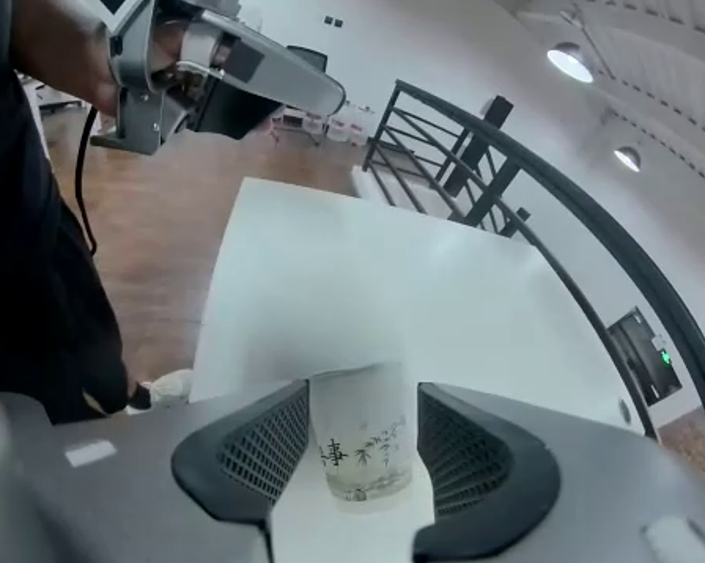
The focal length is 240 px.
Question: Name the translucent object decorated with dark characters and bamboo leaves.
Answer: A cup

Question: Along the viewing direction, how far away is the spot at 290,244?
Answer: 289 mm

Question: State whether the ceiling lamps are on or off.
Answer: Switched on

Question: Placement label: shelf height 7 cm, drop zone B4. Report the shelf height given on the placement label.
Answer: The shelf height on the label is 7 cm.

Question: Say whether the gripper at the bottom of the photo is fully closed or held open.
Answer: Held partly open

